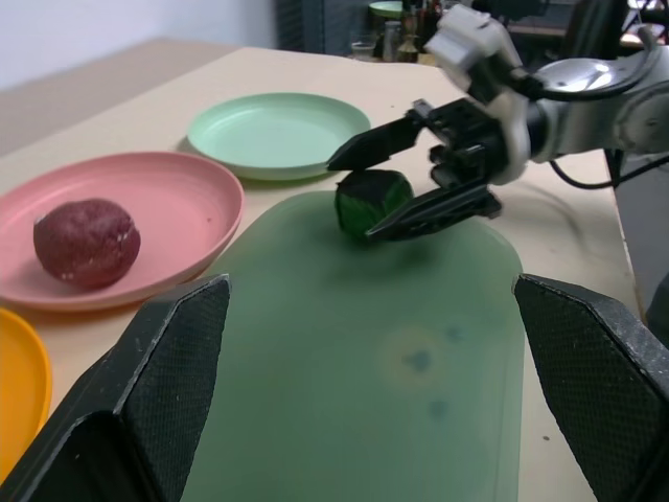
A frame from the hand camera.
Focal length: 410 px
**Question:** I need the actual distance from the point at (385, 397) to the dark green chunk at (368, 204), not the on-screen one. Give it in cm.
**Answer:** 12.8 cm.

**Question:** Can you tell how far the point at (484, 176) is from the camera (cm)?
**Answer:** 27.8 cm.

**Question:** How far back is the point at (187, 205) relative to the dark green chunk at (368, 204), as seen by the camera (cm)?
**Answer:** 6.8 cm.

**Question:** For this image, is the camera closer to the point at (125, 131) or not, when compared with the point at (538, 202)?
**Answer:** No.

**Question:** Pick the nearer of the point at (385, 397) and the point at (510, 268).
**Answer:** The point at (385, 397).

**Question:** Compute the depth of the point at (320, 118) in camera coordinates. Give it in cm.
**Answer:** 49.0 cm.

